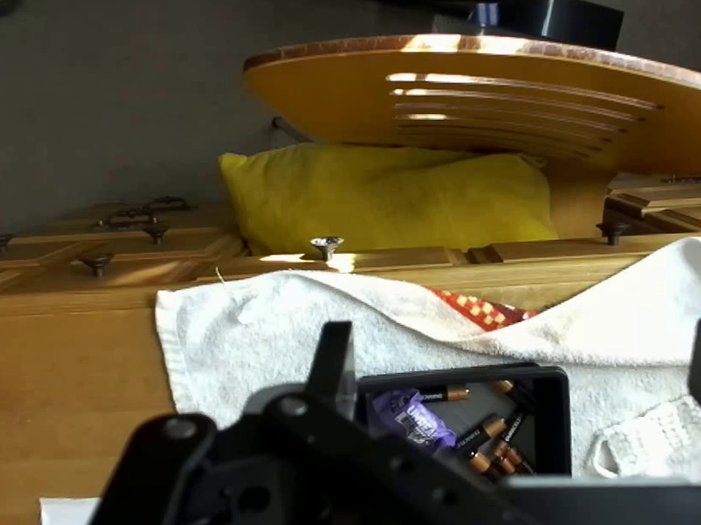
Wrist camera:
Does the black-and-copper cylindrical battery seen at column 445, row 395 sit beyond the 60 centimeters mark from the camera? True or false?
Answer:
False.
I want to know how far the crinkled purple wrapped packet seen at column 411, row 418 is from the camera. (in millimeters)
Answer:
476 millimeters.
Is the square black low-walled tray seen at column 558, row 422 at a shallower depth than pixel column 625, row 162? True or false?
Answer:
True.
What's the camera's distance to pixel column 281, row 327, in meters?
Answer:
That's 0.503 meters.
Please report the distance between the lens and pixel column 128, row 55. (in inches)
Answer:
Roughly 48.4 inches from the viewpoint.
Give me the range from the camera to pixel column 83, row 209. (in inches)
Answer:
Close to 50.5 inches.
